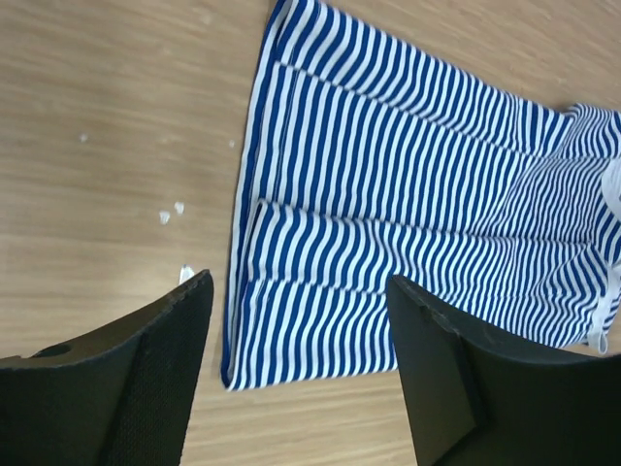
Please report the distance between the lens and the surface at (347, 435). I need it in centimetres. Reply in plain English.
The surface at (347, 435) has a depth from the camera of 32.7 cm.
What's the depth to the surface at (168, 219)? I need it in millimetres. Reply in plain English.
The z-distance from the camera to the surface at (168, 219) is 230 mm.
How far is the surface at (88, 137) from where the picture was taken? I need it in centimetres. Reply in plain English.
From where the picture was taken, the surface at (88, 137) is about 20.4 cm away.
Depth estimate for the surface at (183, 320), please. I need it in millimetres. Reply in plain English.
The distance from the camera to the surface at (183, 320) is 113 mm.
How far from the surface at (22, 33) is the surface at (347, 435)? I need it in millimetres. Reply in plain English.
The straight-line distance between the surface at (347, 435) and the surface at (22, 33) is 351 mm.
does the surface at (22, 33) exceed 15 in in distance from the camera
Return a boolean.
False
